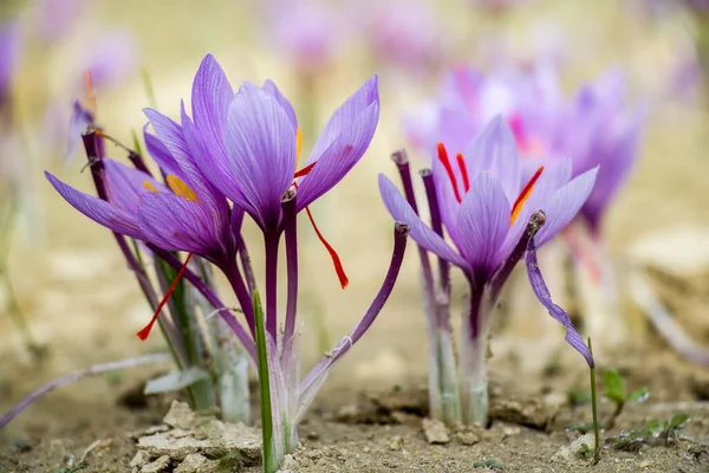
The red saffron thread located at (163, 302) appears at a camera distance of thirty centimetres.
The actual distance between the green stem located at (594, 410) and the purple crocus flower located at (493, 233) is close to five centimetres.
The photo places the purple crocus flower located at (493, 233) at a depth of thirty-one centimetres.
From the camera, the spot at (599, 115) is more distant than the green stem located at (594, 410) by fifteen centimetres.
The 3D distance between the red saffron thread located at (163, 302) and the purple petal located at (259, 154) comes to five centimetres.
